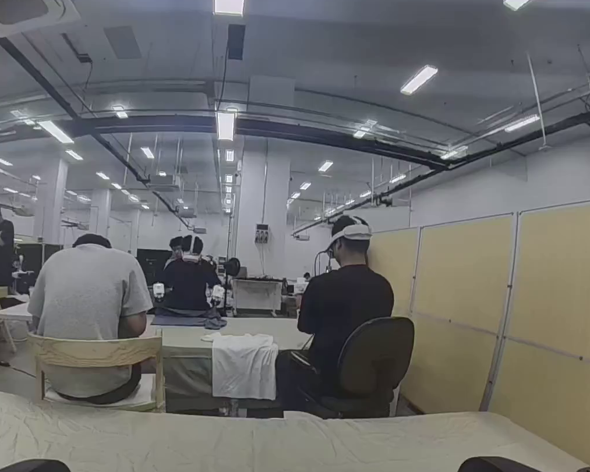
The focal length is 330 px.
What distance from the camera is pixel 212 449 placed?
720 mm

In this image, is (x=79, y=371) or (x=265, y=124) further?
(x=265, y=124)

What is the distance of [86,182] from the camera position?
741.3 cm

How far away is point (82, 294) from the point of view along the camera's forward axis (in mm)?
930

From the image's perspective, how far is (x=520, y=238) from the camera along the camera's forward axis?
150.1 centimetres

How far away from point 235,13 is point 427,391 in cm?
358.2

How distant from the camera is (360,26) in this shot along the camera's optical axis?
514.3cm

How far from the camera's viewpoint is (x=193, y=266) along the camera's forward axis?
2905mm

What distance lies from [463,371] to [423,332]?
52.2cm

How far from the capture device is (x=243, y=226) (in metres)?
6.578

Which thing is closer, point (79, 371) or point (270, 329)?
point (79, 371)

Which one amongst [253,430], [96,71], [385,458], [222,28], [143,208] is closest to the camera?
[385,458]

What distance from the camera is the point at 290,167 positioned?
719.1 cm

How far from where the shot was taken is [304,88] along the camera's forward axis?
7.400 metres

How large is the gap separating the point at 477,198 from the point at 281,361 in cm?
796.6

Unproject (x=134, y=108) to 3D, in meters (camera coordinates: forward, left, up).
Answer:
(6.173, 3.259, 2.816)

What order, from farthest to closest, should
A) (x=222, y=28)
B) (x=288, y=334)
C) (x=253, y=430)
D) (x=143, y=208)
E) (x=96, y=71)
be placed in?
(x=143, y=208) > (x=96, y=71) > (x=222, y=28) > (x=288, y=334) > (x=253, y=430)

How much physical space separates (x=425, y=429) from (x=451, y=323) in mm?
1152

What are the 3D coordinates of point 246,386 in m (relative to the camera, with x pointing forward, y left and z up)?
(1.802, 0.287, -0.890)

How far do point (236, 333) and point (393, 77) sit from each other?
656.8 cm

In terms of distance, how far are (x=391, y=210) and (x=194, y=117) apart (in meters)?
4.238

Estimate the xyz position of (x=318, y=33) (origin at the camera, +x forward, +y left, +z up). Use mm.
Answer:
(5462, -491, 3759)

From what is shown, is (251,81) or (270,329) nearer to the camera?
(270,329)
